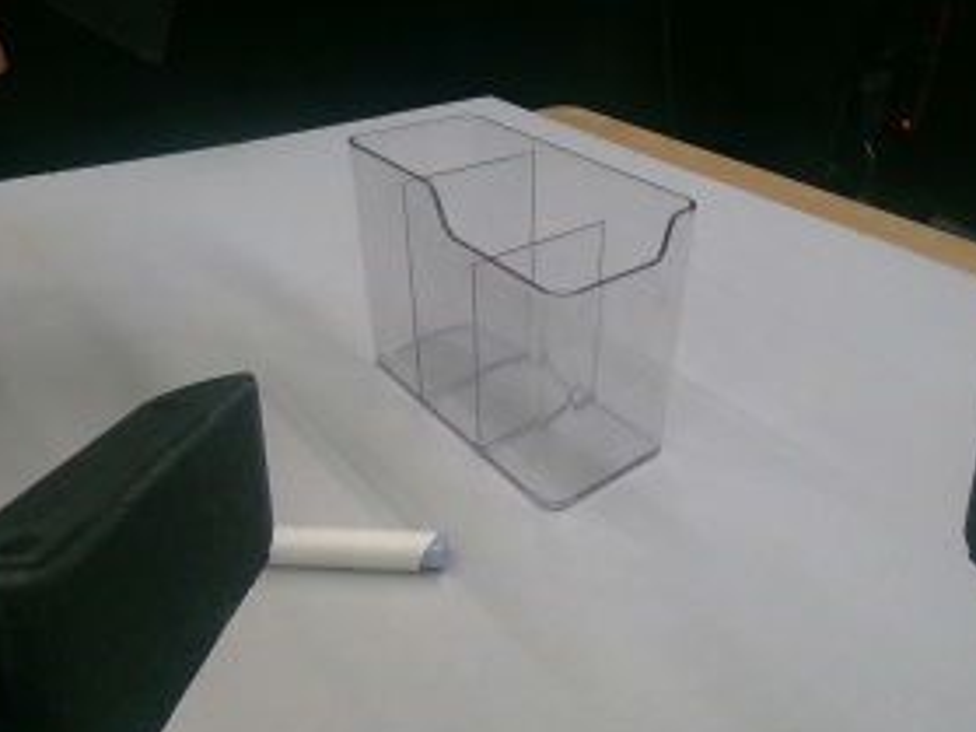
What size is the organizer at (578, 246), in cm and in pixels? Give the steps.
True size: about 12.3 cm
Edge pixels: (482, 451), (529, 139)
Apparent size = sqrt((529 - 482)^2 + (451 - 139)^2) = 316 px
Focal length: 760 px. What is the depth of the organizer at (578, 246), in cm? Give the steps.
Depth = focal length * true size / apparent size = 760 * 12.3 / 316 = 29.6 cm
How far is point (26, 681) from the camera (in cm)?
5.3
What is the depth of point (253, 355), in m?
0.348
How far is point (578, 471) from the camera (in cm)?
26.7
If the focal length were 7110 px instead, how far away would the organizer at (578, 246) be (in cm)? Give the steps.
Depth = focal length * true size / apparent size = 7110 * 12.3 / 316 = 276.8 cm
